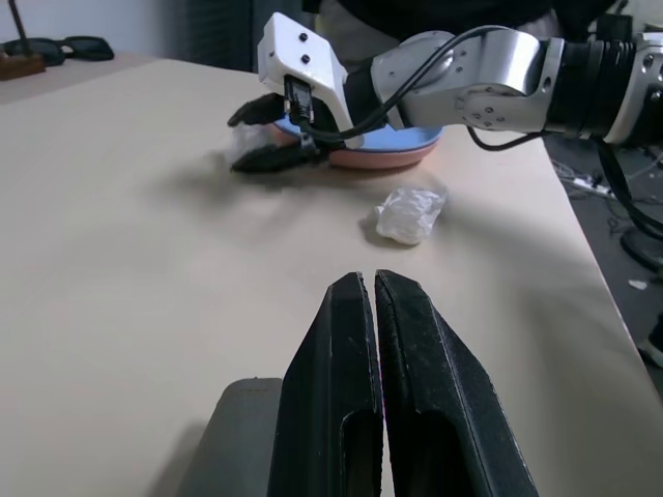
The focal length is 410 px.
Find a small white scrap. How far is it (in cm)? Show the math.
Position in the image: (408, 212)
Edges: (376, 216), (437, 216)
Span in the image = 437 - 376 = 61 px
Physical span ≈ 4.6 cm
Depth = focal length · physical span / span in the image = 410 · 4.6 / 61 = 30.9 cm
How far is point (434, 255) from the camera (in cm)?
29.3
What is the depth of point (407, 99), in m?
0.31
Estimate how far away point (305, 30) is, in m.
0.29
